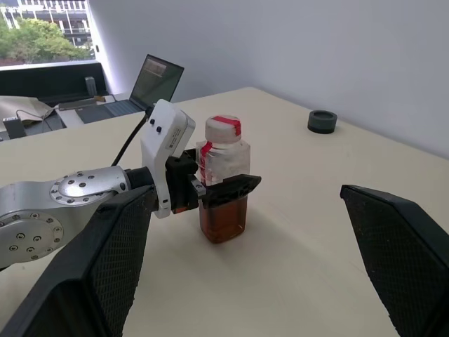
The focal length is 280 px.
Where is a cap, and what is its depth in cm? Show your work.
Location: (223, 129)
Opposite edges: (205, 129), (240, 129)
Apparent span = 240 - 205 = 35 px
Actual span: about 3.7 cm
Depth = focal length * actual span / apparent span = 280 * 3.7 / 35 = 29.6 cm
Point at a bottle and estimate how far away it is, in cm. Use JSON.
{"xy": [223, 154], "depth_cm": 28.9}
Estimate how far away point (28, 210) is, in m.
0.212
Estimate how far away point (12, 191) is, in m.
0.224
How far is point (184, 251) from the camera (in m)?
0.343
